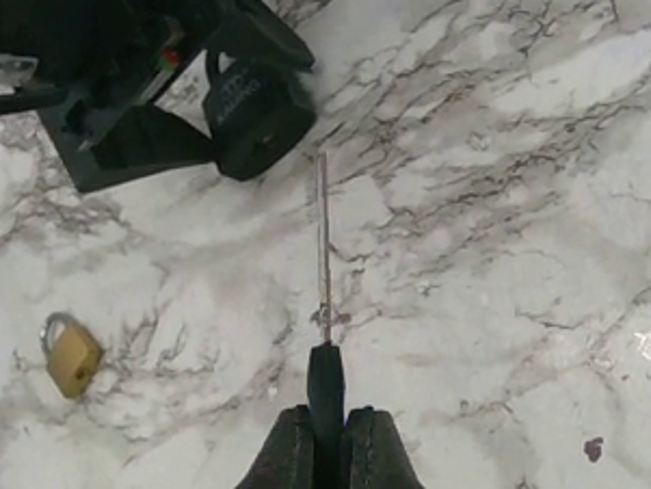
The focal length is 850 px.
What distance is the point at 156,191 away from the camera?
0.513 meters

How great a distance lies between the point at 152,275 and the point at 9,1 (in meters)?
0.210

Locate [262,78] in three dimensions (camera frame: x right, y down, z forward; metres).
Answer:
(-0.030, -0.081, 0.432)

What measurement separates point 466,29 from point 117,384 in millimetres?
285

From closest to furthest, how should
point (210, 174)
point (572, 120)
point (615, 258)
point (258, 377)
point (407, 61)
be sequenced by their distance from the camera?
point (615, 258) → point (572, 120) → point (407, 61) → point (258, 377) → point (210, 174)

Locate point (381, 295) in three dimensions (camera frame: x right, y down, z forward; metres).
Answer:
(0.027, 0.024, 0.395)

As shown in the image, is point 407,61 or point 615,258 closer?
point 615,258

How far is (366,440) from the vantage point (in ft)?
0.400

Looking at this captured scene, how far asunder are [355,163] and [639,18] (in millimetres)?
145

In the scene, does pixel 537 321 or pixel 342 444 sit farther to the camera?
pixel 537 321

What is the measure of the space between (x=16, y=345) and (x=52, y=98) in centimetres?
26.6

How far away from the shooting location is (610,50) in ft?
1.127

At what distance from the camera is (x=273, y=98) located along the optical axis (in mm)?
425

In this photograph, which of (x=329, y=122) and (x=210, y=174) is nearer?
(x=329, y=122)

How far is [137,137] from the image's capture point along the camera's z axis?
0.423 meters

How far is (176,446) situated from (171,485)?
0.022 metres

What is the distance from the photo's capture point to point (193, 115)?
50.3cm

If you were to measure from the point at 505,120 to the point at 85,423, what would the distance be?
1.041 feet

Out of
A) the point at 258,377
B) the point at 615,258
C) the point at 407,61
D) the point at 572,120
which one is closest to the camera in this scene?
the point at 615,258

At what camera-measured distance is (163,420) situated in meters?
0.478

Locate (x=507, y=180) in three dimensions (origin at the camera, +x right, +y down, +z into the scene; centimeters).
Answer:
(7.8, -2.7, 36.4)

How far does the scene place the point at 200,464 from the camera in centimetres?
45.3

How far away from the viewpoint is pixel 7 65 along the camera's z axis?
13.18 inches
